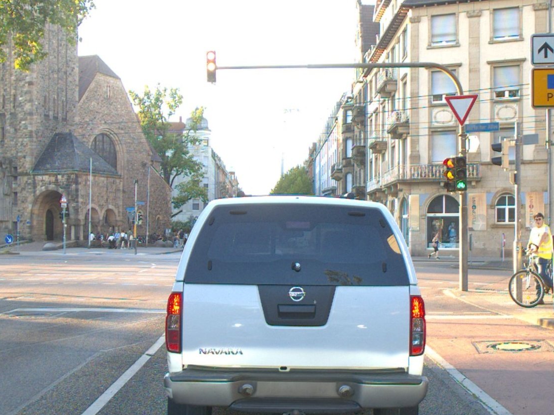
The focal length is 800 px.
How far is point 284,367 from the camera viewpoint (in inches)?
207

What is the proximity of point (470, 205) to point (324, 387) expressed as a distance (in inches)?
1812

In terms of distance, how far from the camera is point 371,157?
7177 cm

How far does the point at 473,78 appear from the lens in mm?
49866

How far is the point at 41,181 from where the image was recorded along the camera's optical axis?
76.7 meters

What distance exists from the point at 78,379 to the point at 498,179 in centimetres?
4386

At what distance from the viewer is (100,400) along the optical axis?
282 inches

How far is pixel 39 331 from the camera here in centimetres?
1202

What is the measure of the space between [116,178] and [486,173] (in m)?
42.4

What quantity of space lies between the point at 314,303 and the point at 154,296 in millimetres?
13240

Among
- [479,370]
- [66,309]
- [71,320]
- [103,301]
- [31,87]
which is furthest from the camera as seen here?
[31,87]

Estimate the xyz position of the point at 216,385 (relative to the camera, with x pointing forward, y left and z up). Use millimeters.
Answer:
(5087, 380, -1078)

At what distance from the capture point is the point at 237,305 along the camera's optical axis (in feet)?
17.2

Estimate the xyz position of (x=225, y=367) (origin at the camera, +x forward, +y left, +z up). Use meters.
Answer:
(5.26, 0.34, -1.00)

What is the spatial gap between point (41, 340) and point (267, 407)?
263 inches

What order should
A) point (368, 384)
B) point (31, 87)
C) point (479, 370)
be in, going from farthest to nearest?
point (31, 87), point (479, 370), point (368, 384)

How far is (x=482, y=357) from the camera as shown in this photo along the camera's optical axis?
378 inches

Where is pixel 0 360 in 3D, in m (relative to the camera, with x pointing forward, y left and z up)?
(9.55, 3.26, -1.72)

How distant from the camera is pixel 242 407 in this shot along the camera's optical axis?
5184mm

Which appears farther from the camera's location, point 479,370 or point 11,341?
point 11,341

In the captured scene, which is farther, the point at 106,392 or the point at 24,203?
the point at 24,203

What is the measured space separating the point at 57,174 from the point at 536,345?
6984cm

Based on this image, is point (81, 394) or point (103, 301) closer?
point (81, 394)
